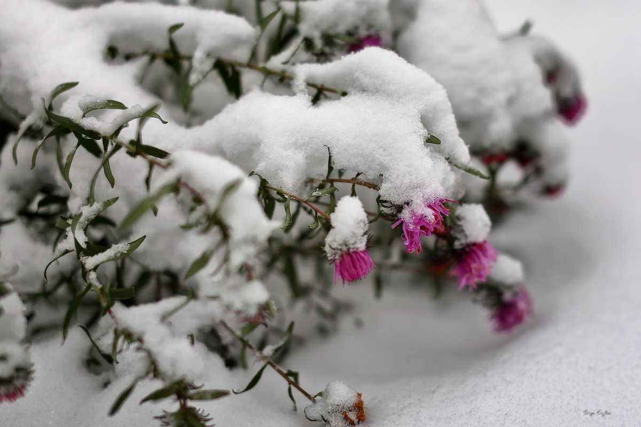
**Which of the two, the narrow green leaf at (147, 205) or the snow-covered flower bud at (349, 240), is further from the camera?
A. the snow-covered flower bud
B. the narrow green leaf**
A.

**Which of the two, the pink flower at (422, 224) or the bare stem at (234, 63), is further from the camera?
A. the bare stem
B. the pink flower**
A.

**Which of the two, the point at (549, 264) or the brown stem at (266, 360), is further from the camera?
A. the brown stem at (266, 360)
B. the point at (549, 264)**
B.

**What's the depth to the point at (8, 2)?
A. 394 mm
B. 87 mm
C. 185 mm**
A.

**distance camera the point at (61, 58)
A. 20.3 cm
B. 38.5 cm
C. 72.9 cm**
B.

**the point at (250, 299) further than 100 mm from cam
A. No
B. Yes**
B.

